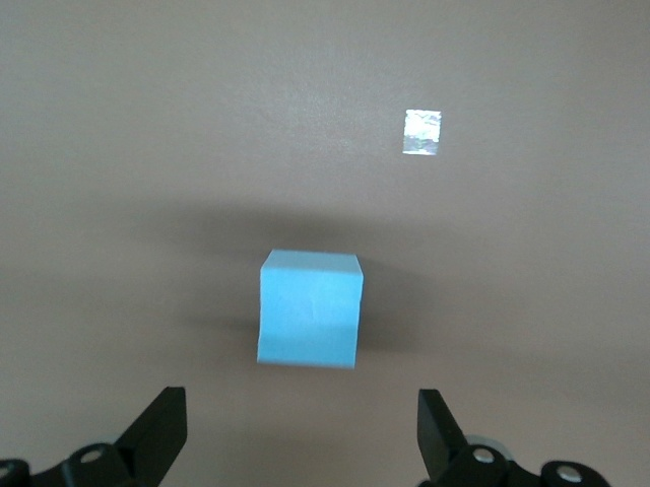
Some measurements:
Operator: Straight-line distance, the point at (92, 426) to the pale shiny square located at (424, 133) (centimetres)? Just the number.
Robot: 35.8
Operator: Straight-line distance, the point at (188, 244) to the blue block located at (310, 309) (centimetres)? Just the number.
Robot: 12.0
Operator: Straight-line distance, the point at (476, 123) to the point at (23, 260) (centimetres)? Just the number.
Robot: 35.1
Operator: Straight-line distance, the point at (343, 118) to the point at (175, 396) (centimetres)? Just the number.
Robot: 21.0
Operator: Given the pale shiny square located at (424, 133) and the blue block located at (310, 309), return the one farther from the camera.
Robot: pale shiny square
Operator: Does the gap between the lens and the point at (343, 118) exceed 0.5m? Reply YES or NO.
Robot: NO
